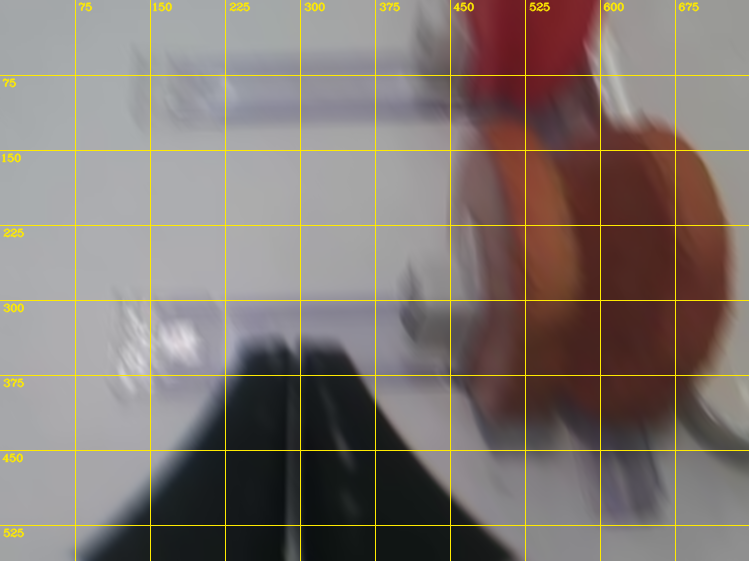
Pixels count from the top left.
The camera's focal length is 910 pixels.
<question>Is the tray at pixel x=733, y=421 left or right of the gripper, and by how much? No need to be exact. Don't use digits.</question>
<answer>right by six inches</answer>
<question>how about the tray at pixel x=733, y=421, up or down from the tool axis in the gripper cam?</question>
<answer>down</answer>
